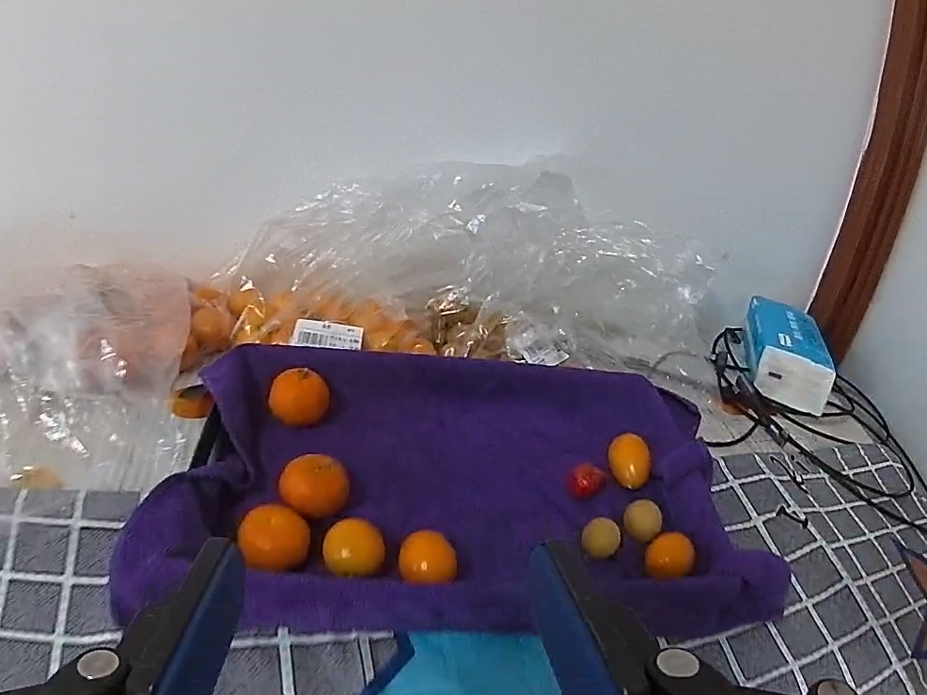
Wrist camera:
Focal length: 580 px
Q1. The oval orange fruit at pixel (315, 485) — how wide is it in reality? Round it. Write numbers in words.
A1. Four centimetres

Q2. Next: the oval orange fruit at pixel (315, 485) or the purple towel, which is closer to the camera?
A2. The oval orange fruit

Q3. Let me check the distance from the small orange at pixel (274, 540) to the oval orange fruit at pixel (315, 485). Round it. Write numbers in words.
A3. Five centimetres

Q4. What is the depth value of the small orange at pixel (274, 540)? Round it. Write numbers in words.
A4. Thirty centimetres

